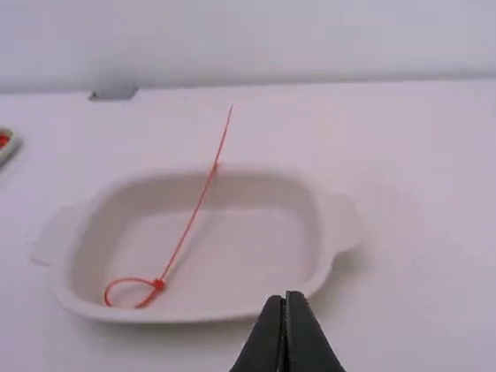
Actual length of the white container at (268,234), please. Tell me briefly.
About 0.224 m.
